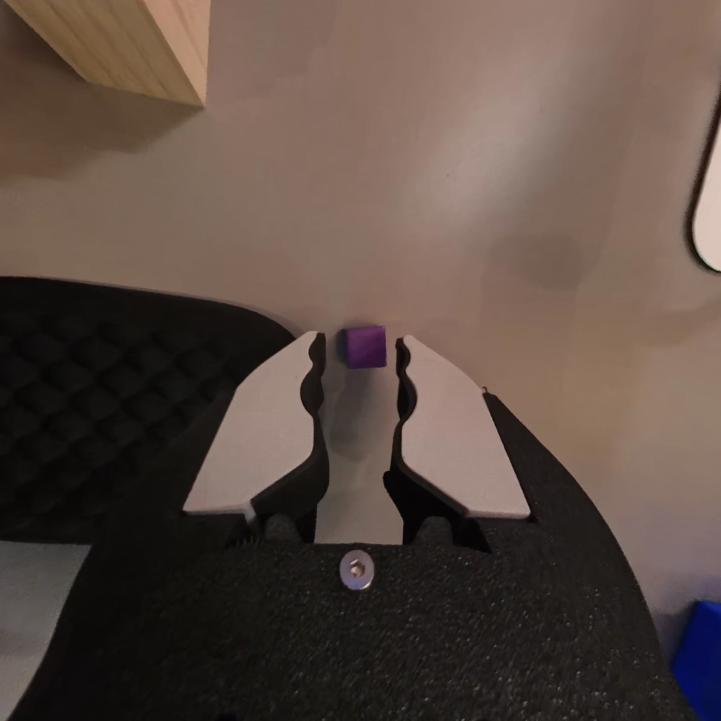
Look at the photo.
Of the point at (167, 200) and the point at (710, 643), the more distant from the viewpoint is the point at (710, 643).
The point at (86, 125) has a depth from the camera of 0.14 metres.
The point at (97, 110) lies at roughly 0.14 metres from the camera.
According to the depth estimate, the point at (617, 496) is 0.20 metres from the camera.
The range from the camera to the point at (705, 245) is 0.18 metres.
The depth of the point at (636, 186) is 0.17 metres.
